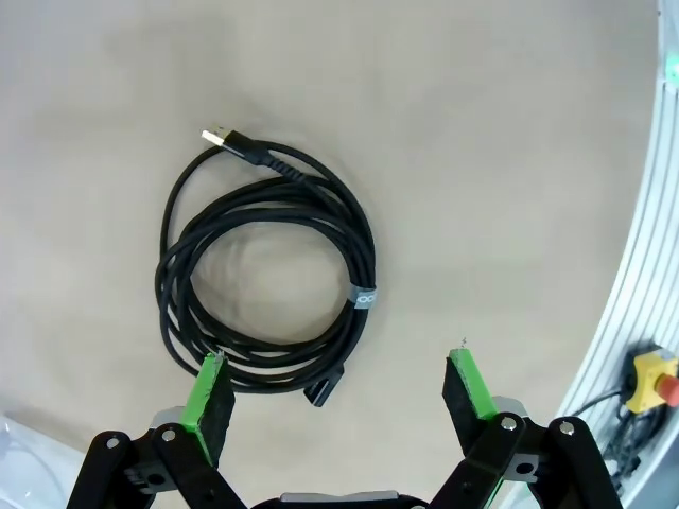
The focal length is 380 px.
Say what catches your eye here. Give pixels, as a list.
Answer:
- coiled USB cable (264, 276)

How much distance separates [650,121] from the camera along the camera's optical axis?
0.663 feet

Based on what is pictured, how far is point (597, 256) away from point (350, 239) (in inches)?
7.13

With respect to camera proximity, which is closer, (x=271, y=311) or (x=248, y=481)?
(x=271, y=311)

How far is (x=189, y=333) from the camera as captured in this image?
0.716 ft

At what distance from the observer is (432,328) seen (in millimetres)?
244

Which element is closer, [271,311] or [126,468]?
[126,468]

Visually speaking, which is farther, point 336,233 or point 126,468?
point 336,233

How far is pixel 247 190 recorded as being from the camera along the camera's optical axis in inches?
8.22

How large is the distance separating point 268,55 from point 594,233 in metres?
0.240

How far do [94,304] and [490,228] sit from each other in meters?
0.271

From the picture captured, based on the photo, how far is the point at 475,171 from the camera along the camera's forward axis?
0.701 feet

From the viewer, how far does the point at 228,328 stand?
0.235 meters

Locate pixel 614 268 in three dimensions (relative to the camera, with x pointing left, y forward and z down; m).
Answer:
(-0.206, 0.236, 0.006)

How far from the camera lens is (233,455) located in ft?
0.907

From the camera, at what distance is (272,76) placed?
0.195 m

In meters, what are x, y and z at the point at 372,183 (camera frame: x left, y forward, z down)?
(-0.019, 0.215, -0.044)

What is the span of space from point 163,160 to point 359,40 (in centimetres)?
13.2
